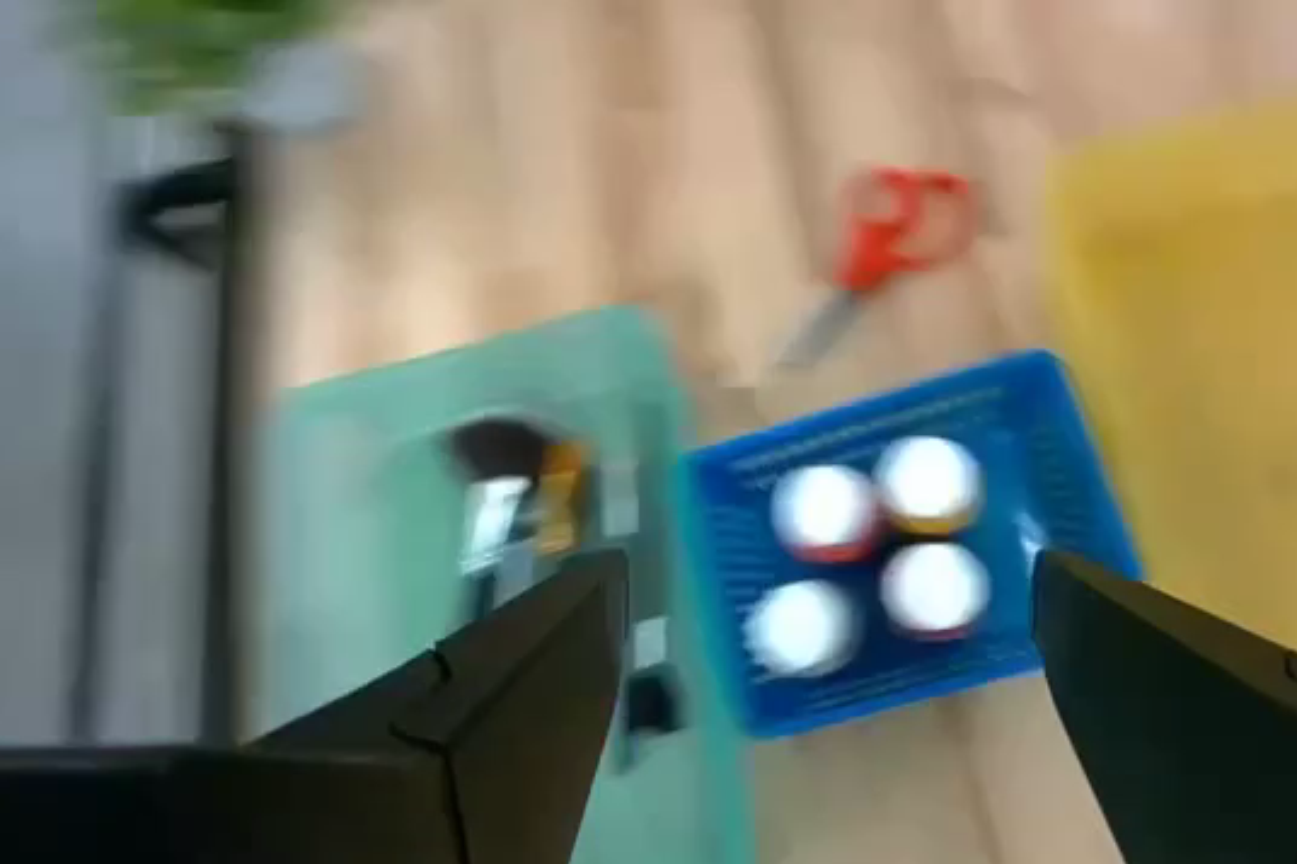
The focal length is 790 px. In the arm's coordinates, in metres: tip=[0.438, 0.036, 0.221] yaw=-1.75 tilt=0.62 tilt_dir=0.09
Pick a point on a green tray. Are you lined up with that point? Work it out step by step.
Green tray: pixel (359, 591)
Spot straight below the gripper: (893, 617)
Error right in the picture: about -0.263 m
Error up in the picture: about 0.014 m
Picture right, in the arm's axes = (cos(yaw), sin(yaw)) = (cos(-1.75), sin(-1.75)) = (-0.178, -0.984)
Picture up, in the arm's axes = (-sin(yaw), cos(yaw)) = (0.984, -0.178)
Move = error right * picture right + error up * picture up = -0.263 * (-0.178, -0.984) + 0.014 * (0.984, -0.178) = (0.061, 0.256) m
Goal = tip + move = (0.438, 0.036) + (0.061, 0.256) = (0.499, 0.292) m
Length of the move = sqrt(0.061^2 + 0.256^2) = 0.263 m
Lined up (within 0.02 m)? 0.263 >= 0.02, so no
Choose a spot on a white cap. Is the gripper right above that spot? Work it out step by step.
White cap: pixel (935, 582)
Spot straight below the gripper: (893, 617)
Error right in the picture: about 0.017 m
Error up in the picture: about 0.008 m
Picture right, in the arm's axes = (cos(yaw), sin(yaw)) = (cos(-1.75), sin(-1.75)) = (-0.178, -0.984)
Picture up, in the arm's axes = (-sin(yaw), cos(yaw)) = (0.984, -0.178)
Move = error right * picture right + error up * picture up = 0.017 * (-0.178, -0.984) + 0.008 * (0.984, -0.178) = (0.005, -0.018) m
Goal = tip + move = (0.438, 0.036) + (0.005, -0.018) = (0.443, 0.018) m
Length of the move = sqrt(0.005^2 + (-0.018)^2) = 0.019 m
Lined up (within 0.02 m)? 0.019 < 0.02, so yes
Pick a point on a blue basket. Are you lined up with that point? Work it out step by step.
Blue basket: pixel (1000, 402)
Spot straight below the gripper: (893, 617)
Error right in the picture: about 0.049 m
Error up in the picture: about 0.087 m
Picture right, in the arm's axes = (cos(yaw), sin(yaw)) = (cos(-1.75), sin(-1.75)) = (-0.178, -0.984)
Picture up, in the arm's axes = (-sin(yaw), cos(yaw)) = (0.984, -0.178)
Move = error right * picture right + error up * picture up = 0.049 * (-0.178, -0.984) + 0.087 * (0.984, -0.178) = (0.077, -0.064) m
Goal = tip + move = (0.438, 0.036) + (0.077, -0.064) = (0.515, -0.028) m
Length of the move = sqrt(0.077^2 + (-0.064)^2) = 0.100 m
Lined up (within 0.02 m)? 0.100 >= 0.02, so no
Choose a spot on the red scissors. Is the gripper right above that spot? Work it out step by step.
Red scissors: pixel (908, 204)
Spot straight below the gripper: (893, 617)
Error right in the picture: about 0.016 m
Error up in the picture: about 0.196 m
Picture right, in the arm's axes = (cos(yaw), sin(yaw)) = (cos(-1.75), sin(-1.75)) = (-0.178, -0.984)
Picture up, in the arm's axes = (-sin(yaw), cos(yaw)) = (0.984, -0.178)
Move = error right * picture right + error up * picture up = 0.016 * (-0.178, -0.984) + 0.196 * (0.984, -0.178) = (0.190, -0.051) m
Goal = tip + move = (0.438, 0.036) + (0.190, -0.051) = (0.628, -0.015) m
Length of the move = sqrt(0.190^2 + (-0.051)^2) = 0.197 m
Lined up (within 0.02 m)? 0.197 >= 0.02, so no
